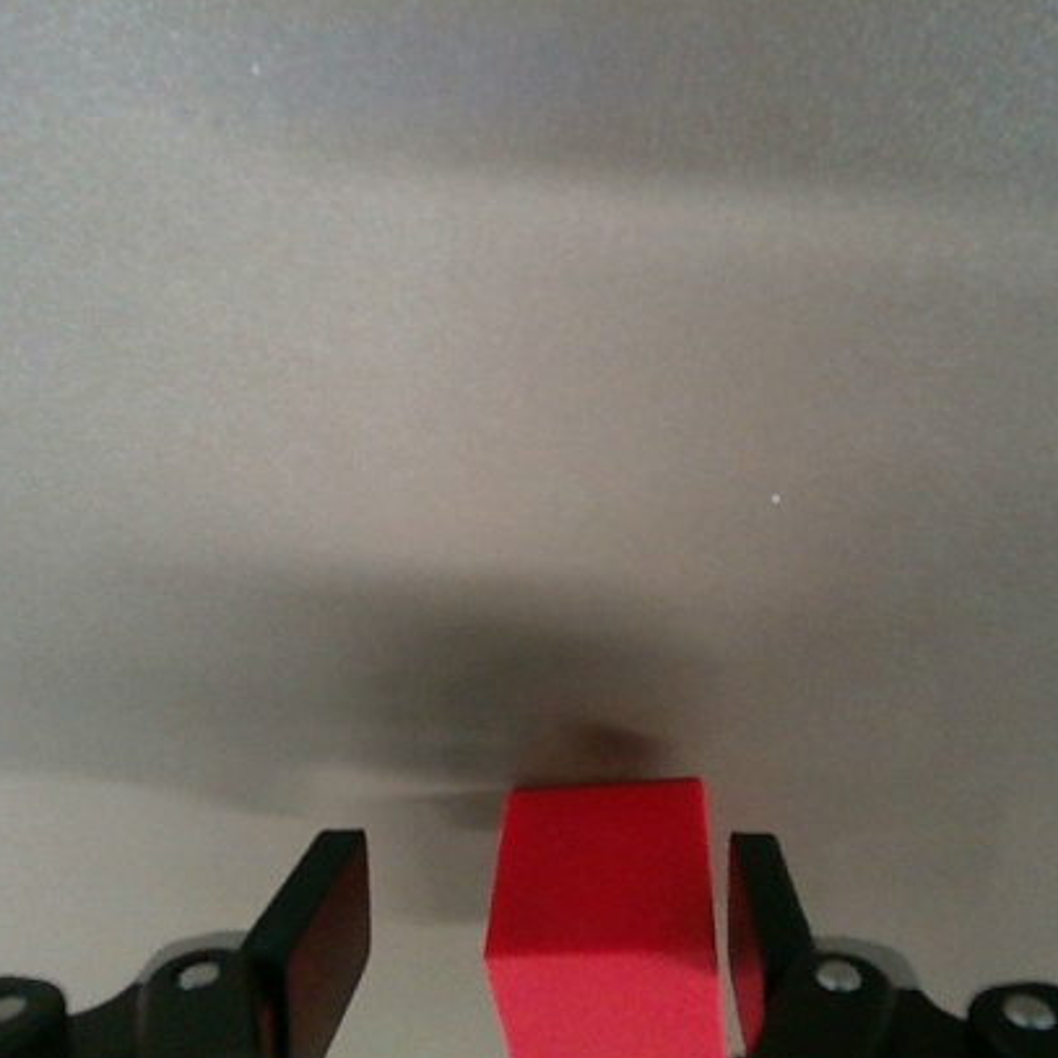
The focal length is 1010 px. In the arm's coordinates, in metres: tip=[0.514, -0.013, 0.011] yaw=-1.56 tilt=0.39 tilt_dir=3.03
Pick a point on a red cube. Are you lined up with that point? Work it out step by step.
Red cube: at (601, 937)
Where the gripper would land: (545, 924)
Offset right in the image ≈ 0.010 m
Offset up in the image ≈ 0.016 m
Image right, in the arm's axes = (cos(yaw), sin(yaw)) = (cos(-1.56), sin(-1.56)) = (0.011, -1.000)
Image up, in the arm's axes = (-sin(yaw), cos(yaw)) = (1.000, 0.011)
Move = offset right × image right + offset up × image up = 0.010 × (0.011, -1.000) + 0.016 × (1.000, 0.011) = (0.016, -0.010) m
Target = tip + move = (0.514, -0.013) + (0.016, -0.010) = (0.530, -0.023) m
Distance to move = √(0.016² + (-0.010)²) = 0.019 m
Lined up (within 0.02 m)? 0.019 < 0.02, so yes
